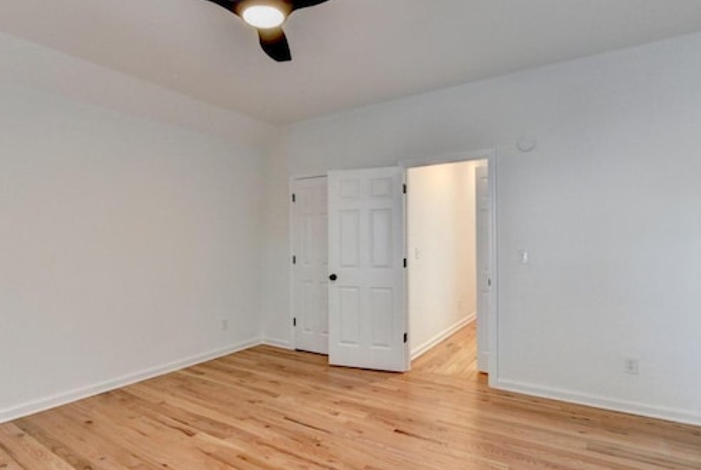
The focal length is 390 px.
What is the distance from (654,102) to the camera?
3063 millimetres

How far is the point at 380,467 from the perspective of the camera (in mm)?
2370

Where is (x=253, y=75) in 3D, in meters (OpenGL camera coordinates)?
(-0.86, 1.40, -3.39)

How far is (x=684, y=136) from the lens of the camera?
298cm

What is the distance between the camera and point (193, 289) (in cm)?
432

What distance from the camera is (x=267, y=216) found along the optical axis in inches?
204

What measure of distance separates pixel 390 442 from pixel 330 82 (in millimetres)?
2992

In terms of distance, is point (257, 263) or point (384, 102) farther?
point (257, 263)

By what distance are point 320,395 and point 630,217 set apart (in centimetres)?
290

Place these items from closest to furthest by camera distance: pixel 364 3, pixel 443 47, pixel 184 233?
pixel 364 3
pixel 443 47
pixel 184 233

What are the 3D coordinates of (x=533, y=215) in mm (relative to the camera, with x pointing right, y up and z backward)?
(1578, 175, -3502)

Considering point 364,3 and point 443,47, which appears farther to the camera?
point 443,47

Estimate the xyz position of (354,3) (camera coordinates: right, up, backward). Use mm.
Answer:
(19, 1408, -2383)

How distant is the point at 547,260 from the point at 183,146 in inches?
149

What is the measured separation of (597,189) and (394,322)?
2155mm

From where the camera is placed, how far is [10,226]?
2933 millimetres

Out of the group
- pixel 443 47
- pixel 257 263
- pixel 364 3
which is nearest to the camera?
pixel 364 3

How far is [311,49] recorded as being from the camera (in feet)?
9.66

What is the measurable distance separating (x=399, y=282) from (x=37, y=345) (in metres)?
3.24

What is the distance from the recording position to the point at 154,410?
3113 millimetres

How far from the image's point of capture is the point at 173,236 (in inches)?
162

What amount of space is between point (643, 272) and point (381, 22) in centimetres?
268

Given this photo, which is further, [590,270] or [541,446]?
[590,270]
